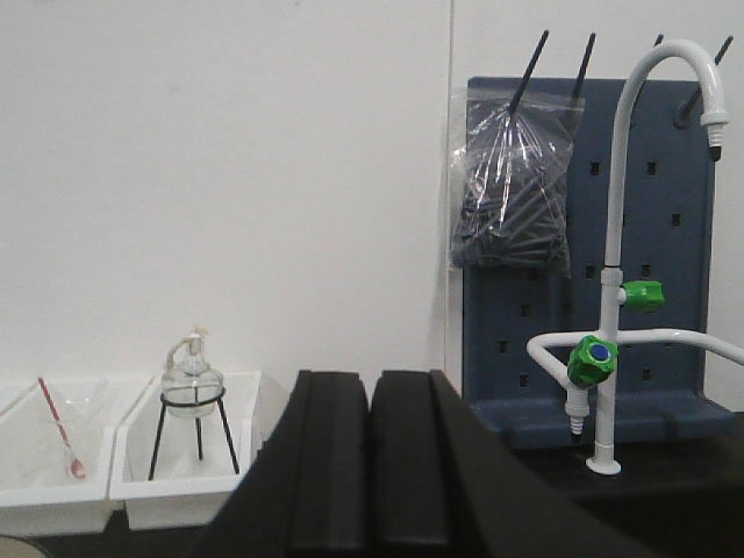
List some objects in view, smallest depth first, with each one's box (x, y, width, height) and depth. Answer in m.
- white lab faucet: [527, 40, 217, 435]; 0.579 m
- white plastic tray: [0, 375, 150, 161]; 0.644 m
- white plastic tray: [110, 372, 178, 158]; 0.655 m
- red and white stick: [37, 377, 49, 103]; 0.779 m
- clear plastic bag: [0, 380, 117, 111]; 0.781 m
- clear plastic bag: [451, 88, 133, 189]; 0.825 m
- blue drying rack: [463, 78, 271, 370]; 0.907 m

